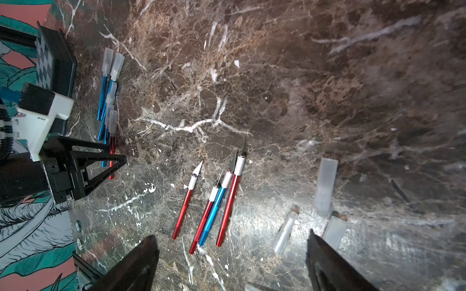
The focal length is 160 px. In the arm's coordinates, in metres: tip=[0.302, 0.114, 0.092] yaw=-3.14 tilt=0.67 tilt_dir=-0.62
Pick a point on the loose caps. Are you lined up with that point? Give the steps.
Loose caps: at (325, 186)
Spot straight below the gripper: (275, 196)
Offset right in the image ≈ 0.042 m
Offset up in the image ≈ 0.020 m
Image right, in the arm's axes = (cos(yaw), sin(yaw)) = (cos(-3.14), sin(-3.14)) = (-1.000, -0.002)
Image up, in the arm's axes = (-sin(yaw), cos(yaw)) = (0.002, -1.000)
Move = offset right × image right + offset up × image up = 0.042 × (-1.000, -0.002) + 0.020 × (0.002, -1.000) = (-0.042, -0.020) m
Goal = tip + move = (0.302, 0.114) + (-0.042, -0.020) = (0.260, 0.094) m
Distance to move = √((-0.042)² + (-0.020)²) = 0.047 m
Lined up (within 0.02 m)? 0.047 ≥ 0.02, so no
